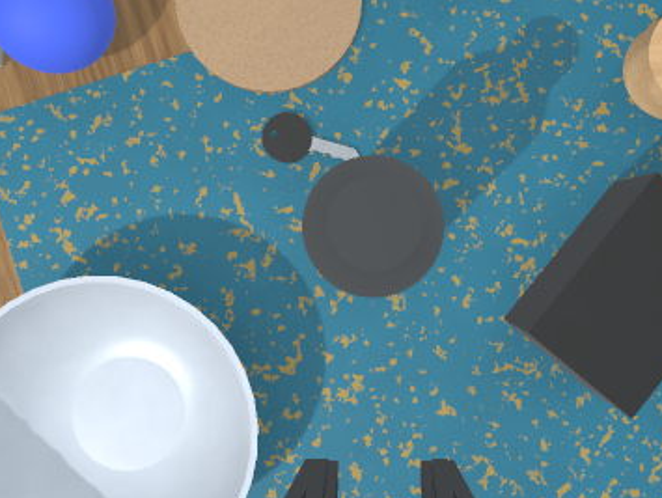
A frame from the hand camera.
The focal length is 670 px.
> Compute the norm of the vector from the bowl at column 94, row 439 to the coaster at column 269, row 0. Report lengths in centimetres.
24.0
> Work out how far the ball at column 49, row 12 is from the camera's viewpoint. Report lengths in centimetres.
30.1
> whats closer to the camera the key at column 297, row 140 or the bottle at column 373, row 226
bottle
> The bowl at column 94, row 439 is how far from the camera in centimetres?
35.3
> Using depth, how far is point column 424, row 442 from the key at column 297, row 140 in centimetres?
16.9
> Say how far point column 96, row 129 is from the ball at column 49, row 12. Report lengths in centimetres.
6.9
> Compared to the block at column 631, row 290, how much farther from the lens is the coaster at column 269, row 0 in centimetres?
5.5
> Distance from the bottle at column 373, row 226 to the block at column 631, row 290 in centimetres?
14.5
